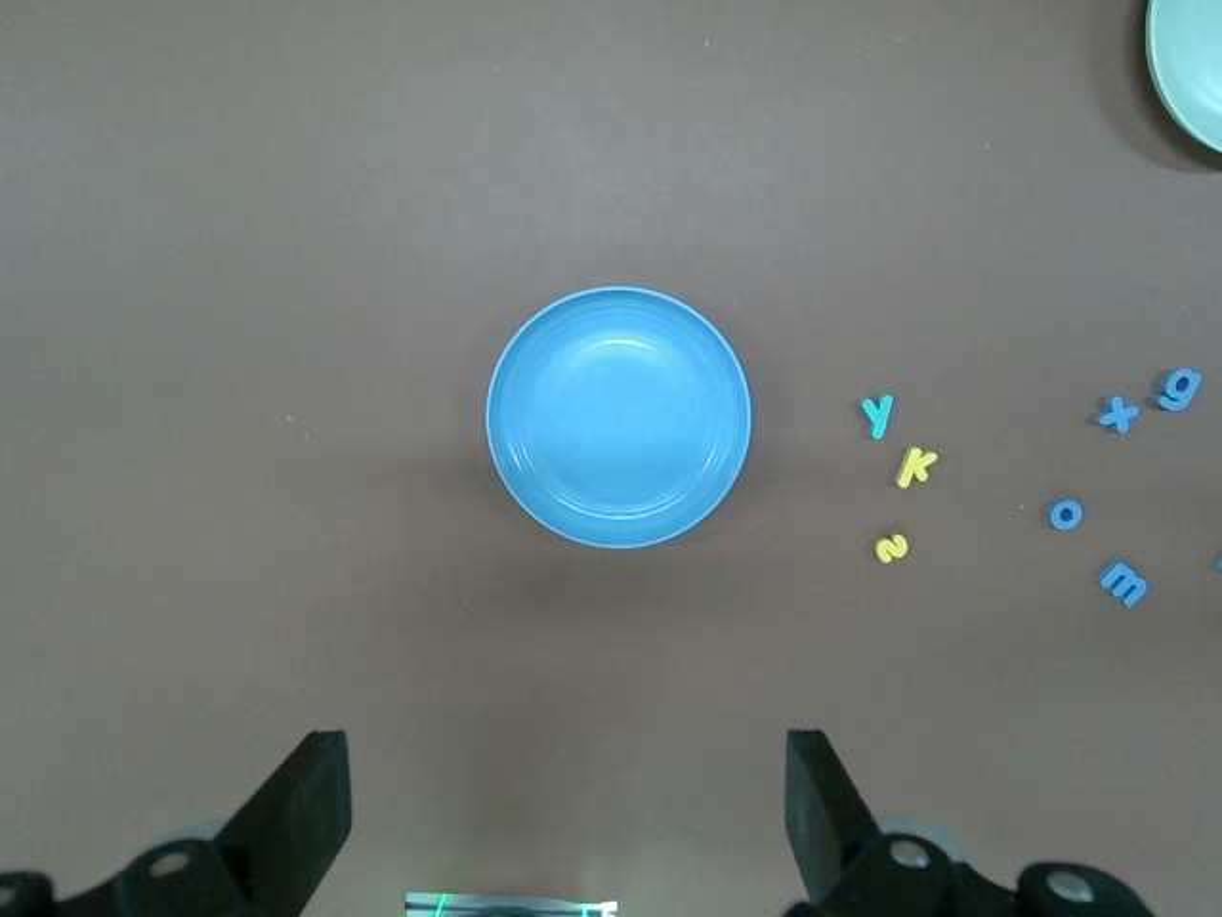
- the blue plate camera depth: 569 millimetres
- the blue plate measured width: 198 millimetres
